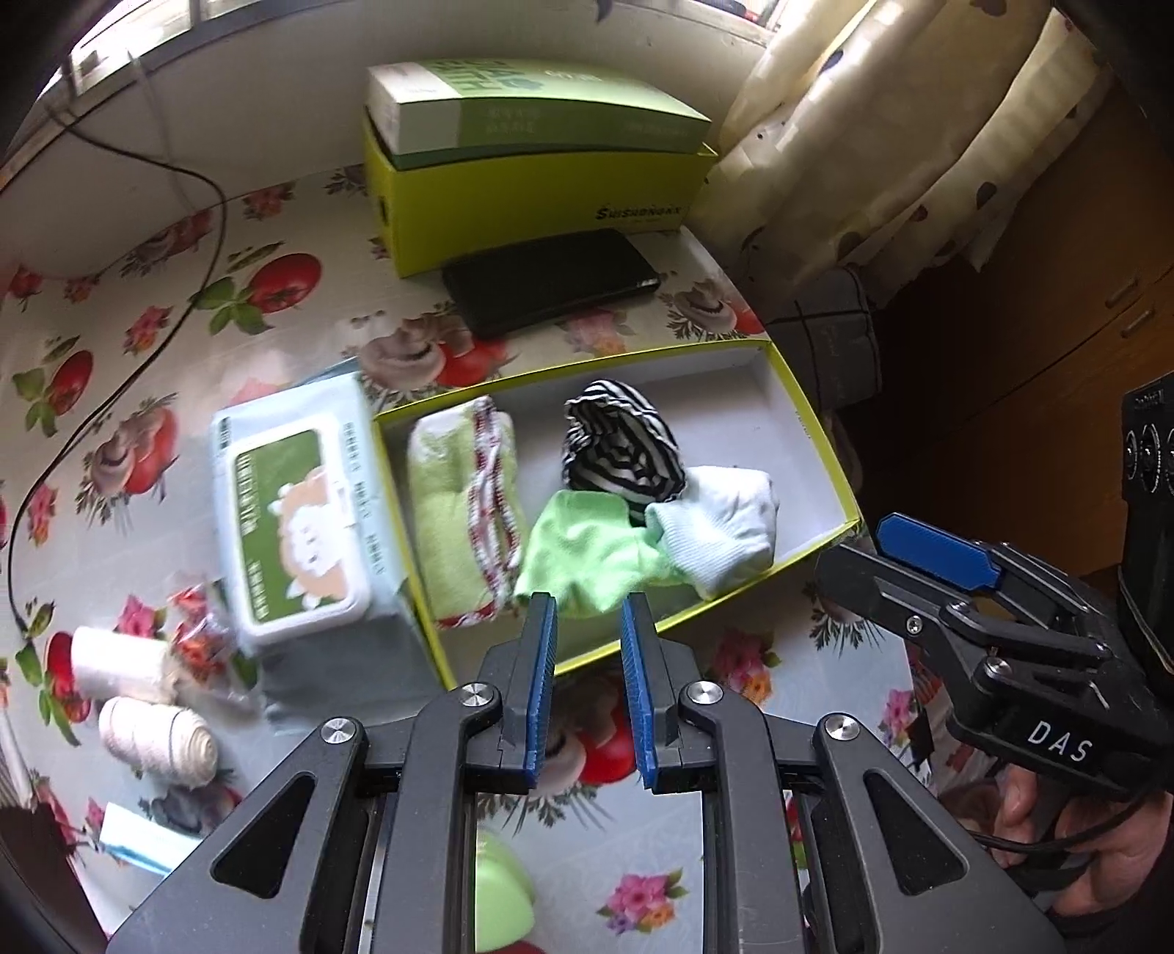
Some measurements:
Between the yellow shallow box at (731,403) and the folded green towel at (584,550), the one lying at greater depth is the yellow shallow box.
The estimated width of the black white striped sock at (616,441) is 6 cm.
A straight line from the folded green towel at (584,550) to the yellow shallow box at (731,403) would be 17 cm long.
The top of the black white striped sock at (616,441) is 5 cm above the table.
